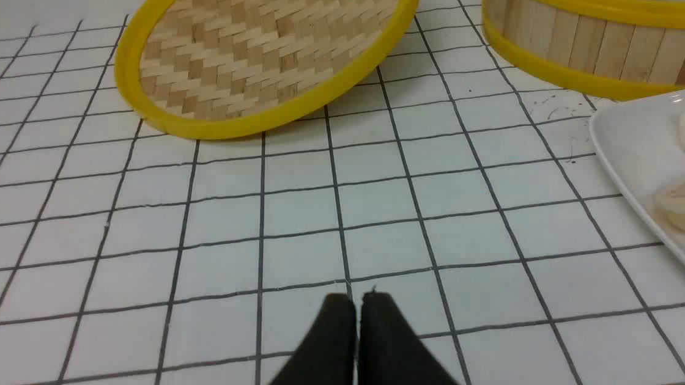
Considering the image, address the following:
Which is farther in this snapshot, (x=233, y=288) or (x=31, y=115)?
(x=31, y=115)

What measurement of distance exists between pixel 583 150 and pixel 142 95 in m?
0.318

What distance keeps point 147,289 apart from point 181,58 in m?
0.230

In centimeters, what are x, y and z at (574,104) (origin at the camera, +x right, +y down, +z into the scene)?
(16.4, -6.3, 39.2)

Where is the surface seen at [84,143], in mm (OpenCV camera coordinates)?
(-183, -34, 394)

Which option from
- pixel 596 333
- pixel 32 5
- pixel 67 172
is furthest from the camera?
pixel 32 5

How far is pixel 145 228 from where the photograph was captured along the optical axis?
0.326 metres

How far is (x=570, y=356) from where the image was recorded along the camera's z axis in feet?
0.821

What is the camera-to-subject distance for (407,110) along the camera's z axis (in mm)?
402

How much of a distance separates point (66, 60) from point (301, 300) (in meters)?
0.347

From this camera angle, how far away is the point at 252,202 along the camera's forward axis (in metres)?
0.338

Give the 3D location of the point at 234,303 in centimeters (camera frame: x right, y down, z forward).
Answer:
(-5.5, 5.7, 28.3)

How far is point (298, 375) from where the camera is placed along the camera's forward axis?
83 millimetres

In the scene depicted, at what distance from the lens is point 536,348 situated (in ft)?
0.833

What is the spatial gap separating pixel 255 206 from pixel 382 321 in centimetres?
24.3

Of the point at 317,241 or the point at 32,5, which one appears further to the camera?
the point at 32,5

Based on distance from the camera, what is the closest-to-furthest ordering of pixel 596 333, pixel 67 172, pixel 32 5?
pixel 596 333 → pixel 67 172 → pixel 32 5

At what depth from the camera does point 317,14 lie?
448mm

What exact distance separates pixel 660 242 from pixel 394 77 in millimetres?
224

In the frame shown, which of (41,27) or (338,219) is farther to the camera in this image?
(41,27)

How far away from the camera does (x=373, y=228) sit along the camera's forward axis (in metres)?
0.316

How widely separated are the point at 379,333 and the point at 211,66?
15.14 inches

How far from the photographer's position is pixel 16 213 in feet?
1.124
